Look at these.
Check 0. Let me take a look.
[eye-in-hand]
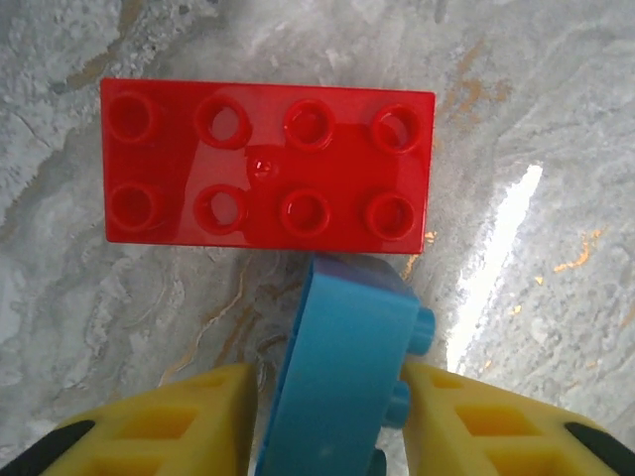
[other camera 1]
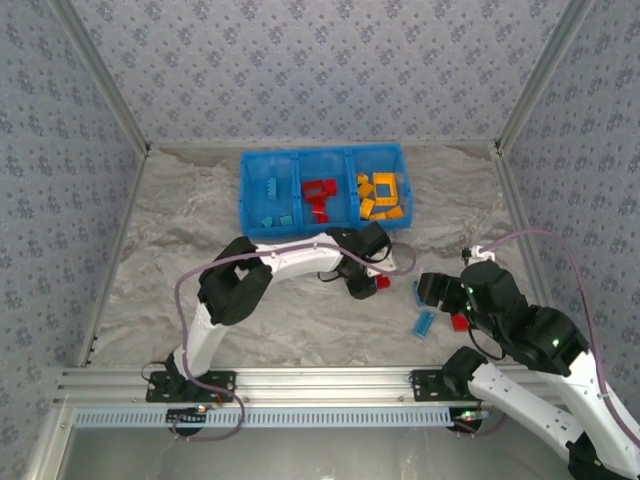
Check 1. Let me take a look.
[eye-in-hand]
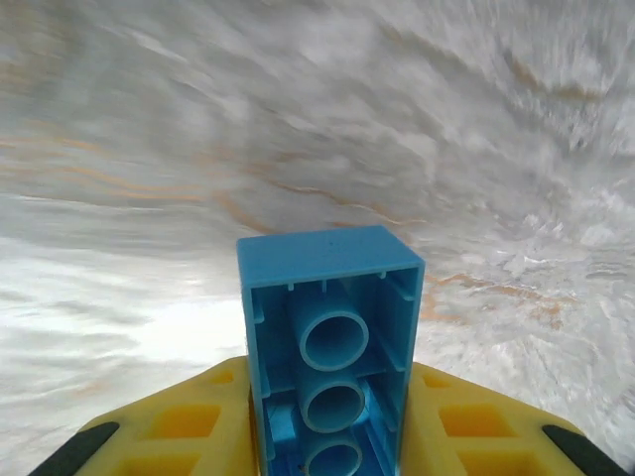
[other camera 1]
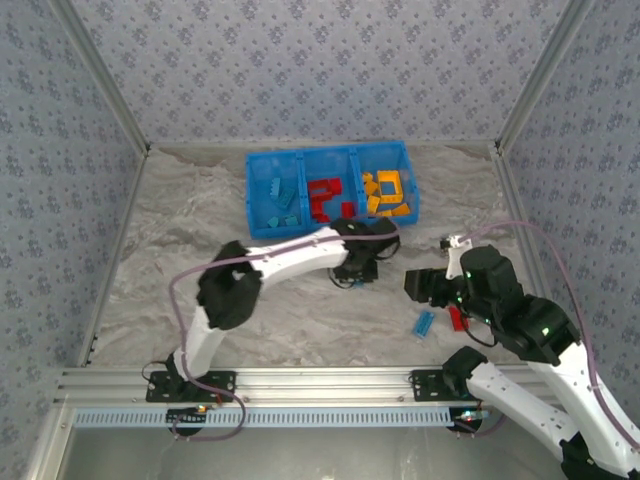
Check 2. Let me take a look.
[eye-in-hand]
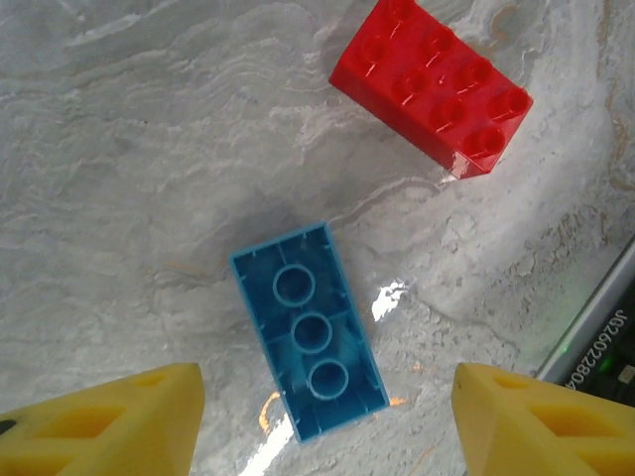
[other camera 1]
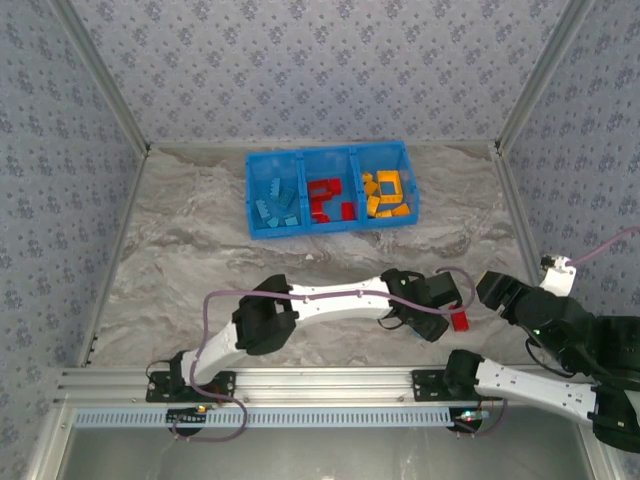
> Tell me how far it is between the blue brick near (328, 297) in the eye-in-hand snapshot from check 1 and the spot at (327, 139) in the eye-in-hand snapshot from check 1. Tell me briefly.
About 7.0 cm.
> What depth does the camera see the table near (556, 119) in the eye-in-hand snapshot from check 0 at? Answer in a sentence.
It's about 9.2 cm away.
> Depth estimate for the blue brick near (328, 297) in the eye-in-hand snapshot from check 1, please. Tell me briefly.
Around 7.1 cm.
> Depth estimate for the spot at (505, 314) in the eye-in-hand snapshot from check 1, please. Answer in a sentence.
That's 15.1 cm.
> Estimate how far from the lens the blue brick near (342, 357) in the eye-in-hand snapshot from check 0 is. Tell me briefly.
Depth: 6.7 cm.
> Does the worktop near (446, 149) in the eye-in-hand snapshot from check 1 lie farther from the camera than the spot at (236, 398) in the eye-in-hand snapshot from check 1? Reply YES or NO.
YES
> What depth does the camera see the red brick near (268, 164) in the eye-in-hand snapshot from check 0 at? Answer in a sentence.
It's about 7.3 cm away.
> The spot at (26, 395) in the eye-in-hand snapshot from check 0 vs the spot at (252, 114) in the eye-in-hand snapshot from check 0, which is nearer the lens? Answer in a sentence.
The spot at (252, 114) in the eye-in-hand snapshot from check 0 is closest.
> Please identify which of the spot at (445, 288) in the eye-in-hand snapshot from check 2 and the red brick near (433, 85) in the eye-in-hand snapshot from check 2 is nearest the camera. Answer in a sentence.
The red brick near (433, 85) in the eye-in-hand snapshot from check 2 is nearer the lens.
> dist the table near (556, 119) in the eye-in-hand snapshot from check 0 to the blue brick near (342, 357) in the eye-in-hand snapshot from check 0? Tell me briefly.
Estimated: 7.6 cm.
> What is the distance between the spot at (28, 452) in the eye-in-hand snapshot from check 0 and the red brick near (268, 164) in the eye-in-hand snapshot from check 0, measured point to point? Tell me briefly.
5.8 cm or so.
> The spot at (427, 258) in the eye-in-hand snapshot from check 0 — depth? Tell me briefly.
Roughly 9.7 cm.
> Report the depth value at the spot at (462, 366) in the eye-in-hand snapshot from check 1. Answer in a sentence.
It's 15.5 cm away.
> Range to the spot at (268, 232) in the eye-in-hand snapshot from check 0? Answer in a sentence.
I'd estimate 7.6 cm.
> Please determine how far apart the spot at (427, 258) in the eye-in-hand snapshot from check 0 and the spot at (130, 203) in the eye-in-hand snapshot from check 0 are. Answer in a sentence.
They're about 6.8 cm apart.
